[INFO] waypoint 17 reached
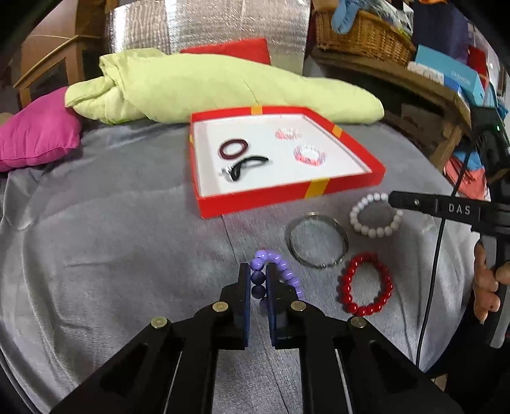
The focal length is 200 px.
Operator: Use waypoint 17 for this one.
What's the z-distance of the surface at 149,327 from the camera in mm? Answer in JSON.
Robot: {"answer_mm": 62}
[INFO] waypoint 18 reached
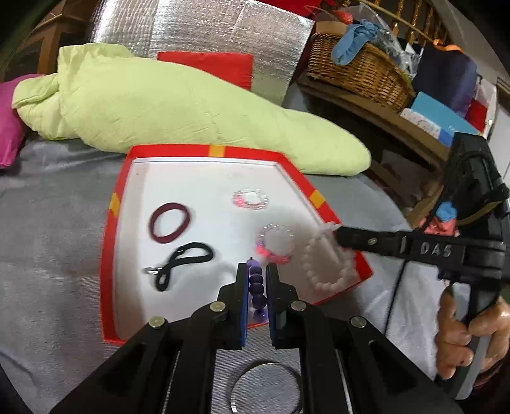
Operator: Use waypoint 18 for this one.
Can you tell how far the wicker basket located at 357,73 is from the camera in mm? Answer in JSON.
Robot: {"answer_mm": 472}
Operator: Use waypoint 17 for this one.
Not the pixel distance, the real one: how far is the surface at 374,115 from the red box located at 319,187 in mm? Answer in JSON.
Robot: {"answer_mm": 445}
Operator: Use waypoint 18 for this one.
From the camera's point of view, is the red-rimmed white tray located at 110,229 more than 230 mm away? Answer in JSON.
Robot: {"answer": false}
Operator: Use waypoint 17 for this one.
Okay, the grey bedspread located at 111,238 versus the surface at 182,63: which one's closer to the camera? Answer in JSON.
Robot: {"answer": "grey bedspread located at 111,238"}
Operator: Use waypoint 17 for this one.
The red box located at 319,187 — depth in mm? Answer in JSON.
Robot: {"answer_mm": 221}
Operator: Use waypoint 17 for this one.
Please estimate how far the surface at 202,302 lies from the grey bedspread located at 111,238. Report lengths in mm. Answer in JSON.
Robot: {"answer_mm": 134}
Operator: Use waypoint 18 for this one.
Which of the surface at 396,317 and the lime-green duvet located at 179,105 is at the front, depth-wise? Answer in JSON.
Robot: {"answer": "surface at 396,317"}
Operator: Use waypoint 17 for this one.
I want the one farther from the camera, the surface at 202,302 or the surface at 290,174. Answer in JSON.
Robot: {"answer": "surface at 290,174"}
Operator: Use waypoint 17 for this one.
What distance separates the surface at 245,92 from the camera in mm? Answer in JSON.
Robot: {"answer_mm": 355}
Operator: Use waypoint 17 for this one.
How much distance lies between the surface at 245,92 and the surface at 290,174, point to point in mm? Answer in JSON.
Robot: {"answer_mm": 244}
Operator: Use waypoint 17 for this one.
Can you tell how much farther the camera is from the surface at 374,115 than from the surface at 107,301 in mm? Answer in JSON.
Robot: {"answer_mm": 309}
